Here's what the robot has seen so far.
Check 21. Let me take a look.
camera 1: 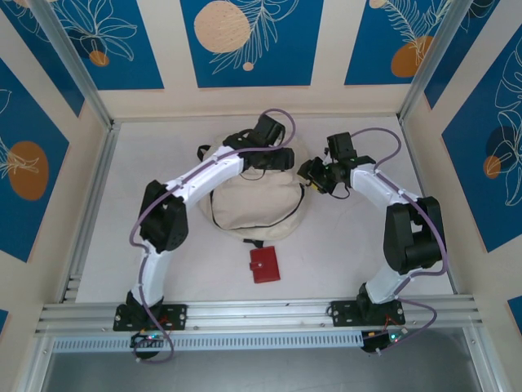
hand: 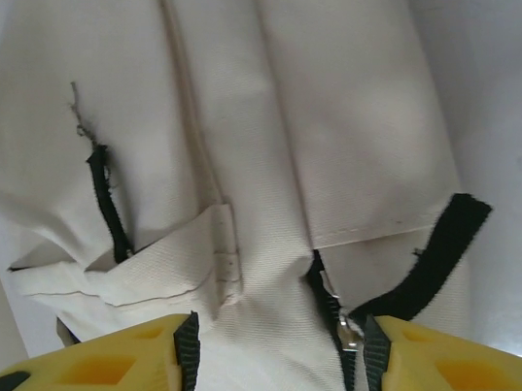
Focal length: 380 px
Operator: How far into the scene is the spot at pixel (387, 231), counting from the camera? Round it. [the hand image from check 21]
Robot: The camera is 5 inches from the spot at pixel (387, 231).
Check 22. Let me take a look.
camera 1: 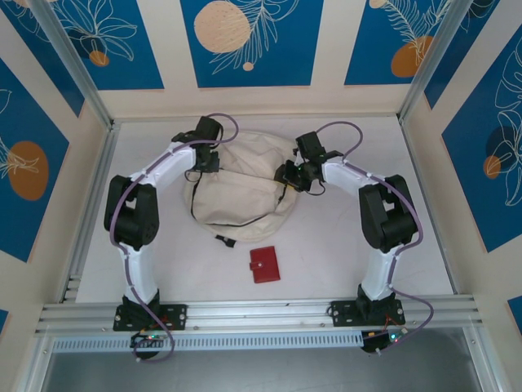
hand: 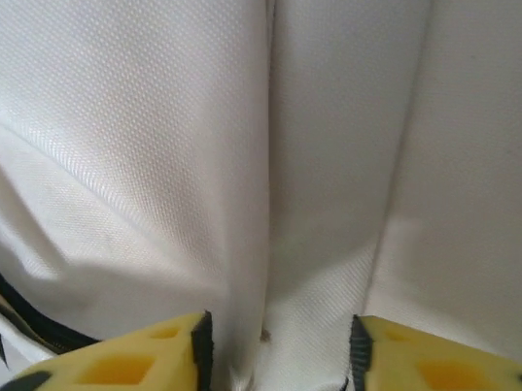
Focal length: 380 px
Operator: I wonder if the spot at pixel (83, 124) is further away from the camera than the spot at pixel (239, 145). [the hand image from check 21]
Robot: yes
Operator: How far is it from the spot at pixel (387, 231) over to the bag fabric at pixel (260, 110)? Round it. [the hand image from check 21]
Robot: Roughly 2 inches in a straight line.
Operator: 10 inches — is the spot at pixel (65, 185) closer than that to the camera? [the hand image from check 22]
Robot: yes
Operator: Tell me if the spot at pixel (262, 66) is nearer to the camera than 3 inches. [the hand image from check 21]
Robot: no
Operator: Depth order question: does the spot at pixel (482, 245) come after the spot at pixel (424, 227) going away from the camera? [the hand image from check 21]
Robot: yes
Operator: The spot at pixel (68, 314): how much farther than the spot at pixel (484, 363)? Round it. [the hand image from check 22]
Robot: Estimated 3 inches.
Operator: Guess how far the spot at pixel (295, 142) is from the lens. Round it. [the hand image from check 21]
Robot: Roughly 5 inches.
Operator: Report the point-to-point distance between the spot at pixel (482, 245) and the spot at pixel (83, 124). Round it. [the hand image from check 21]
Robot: roughly 7 inches
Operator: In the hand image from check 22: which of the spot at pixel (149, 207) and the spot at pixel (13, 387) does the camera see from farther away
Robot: The spot at pixel (149, 207) is the more distant one.
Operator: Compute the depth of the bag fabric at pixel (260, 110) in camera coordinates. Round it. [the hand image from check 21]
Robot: Estimated at 5 inches.
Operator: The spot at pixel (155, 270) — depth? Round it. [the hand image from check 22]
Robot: It's 5 inches away.
